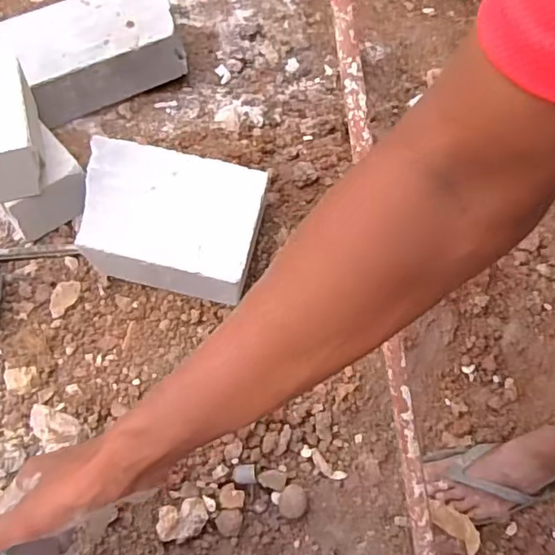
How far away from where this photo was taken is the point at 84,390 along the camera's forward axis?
79.0 cm

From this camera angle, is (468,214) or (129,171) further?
(129,171)

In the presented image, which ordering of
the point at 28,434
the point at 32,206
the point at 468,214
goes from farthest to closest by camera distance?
the point at 32,206 > the point at 28,434 > the point at 468,214

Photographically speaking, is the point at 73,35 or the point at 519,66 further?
the point at 73,35

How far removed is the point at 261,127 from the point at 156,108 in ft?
0.673

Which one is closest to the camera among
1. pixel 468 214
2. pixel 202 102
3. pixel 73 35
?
pixel 468 214

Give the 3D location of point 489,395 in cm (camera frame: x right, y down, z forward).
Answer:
(36.8, 20.5, 98.8)

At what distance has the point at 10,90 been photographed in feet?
2.555

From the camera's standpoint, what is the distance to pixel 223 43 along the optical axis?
116.5cm

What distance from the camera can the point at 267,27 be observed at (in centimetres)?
122.0

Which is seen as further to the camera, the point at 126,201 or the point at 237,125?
the point at 237,125

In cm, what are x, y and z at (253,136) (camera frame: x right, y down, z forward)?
(-4.7, -26.6, 105.1)

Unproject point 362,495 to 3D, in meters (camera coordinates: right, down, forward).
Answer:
(0.134, 0.344, 0.886)

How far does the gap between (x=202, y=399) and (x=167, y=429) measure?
0.111 feet

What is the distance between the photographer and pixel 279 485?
0.872 metres

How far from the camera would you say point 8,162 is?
729 mm

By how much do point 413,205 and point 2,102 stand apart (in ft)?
2.279

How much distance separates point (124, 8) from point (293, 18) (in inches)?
15.51

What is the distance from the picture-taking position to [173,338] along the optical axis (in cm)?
85.9

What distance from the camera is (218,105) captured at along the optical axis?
108.3cm

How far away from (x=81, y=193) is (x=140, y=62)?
296 millimetres

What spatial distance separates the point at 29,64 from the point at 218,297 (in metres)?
0.510

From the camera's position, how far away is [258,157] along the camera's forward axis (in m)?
1.023
